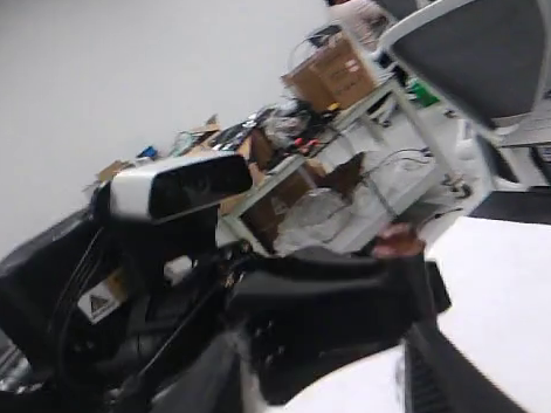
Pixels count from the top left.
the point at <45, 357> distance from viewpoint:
27cm
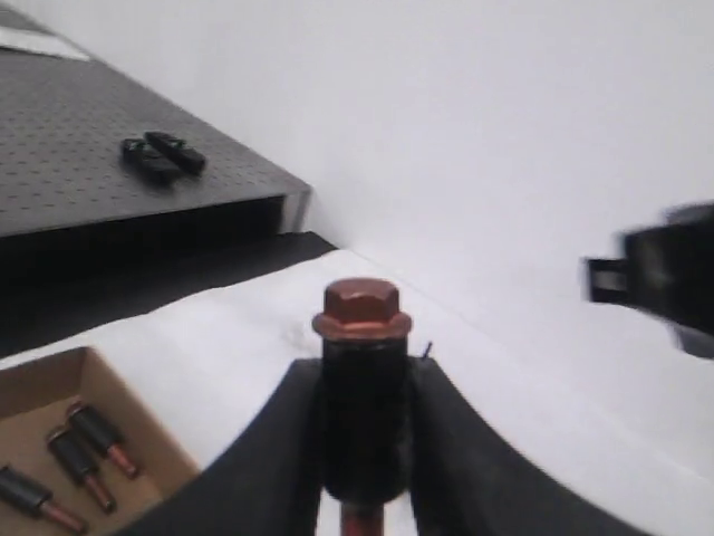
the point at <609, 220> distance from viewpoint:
59cm
